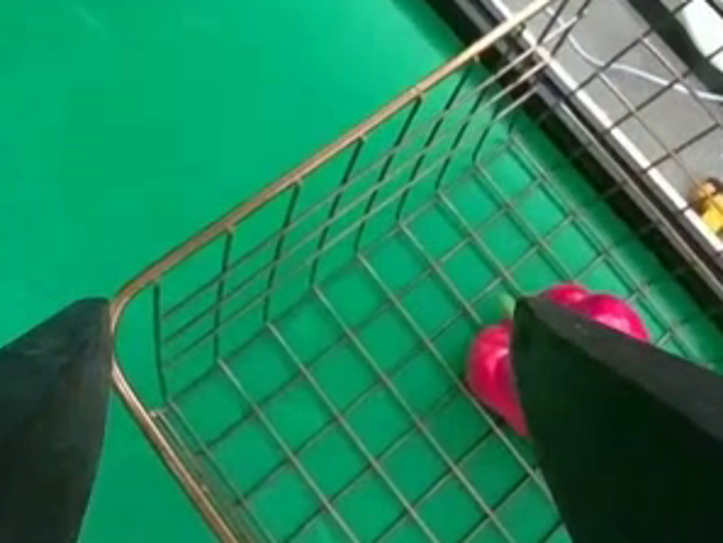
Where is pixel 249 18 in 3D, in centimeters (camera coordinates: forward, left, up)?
(40.9, 6.0, 13.4)

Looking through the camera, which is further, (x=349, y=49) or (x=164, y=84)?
(x=349, y=49)

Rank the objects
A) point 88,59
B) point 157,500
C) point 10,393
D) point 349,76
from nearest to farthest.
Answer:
1. point 10,393
2. point 157,500
3. point 88,59
4. point 349,76

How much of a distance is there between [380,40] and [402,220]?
0.104 metres

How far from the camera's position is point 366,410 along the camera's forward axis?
376 mm

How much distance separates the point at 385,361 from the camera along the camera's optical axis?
0.386 m

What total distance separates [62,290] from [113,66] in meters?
0.116

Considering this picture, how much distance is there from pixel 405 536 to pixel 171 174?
0.197m

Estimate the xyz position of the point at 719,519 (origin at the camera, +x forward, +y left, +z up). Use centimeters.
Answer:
(7.4, -3.0, -2.1)

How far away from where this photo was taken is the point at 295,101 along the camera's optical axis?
40.5cm

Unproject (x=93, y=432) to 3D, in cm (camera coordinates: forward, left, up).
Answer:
(9.5, 3.3, -2.0)

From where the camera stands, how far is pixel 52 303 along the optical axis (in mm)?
339

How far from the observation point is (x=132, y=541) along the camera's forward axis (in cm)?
32.9

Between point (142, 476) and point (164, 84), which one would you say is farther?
point (164, 84)

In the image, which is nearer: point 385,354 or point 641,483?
point 641,483

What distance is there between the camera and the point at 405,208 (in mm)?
410

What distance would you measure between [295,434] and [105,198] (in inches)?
5.46

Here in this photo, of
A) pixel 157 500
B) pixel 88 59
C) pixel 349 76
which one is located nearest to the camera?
pixel 157 500

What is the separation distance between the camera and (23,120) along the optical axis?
1.163 feet

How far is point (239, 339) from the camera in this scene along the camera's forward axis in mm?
365

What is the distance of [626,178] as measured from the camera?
44.1 centimetres

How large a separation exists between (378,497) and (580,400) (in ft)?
0.941

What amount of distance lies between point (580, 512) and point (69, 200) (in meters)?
0.308
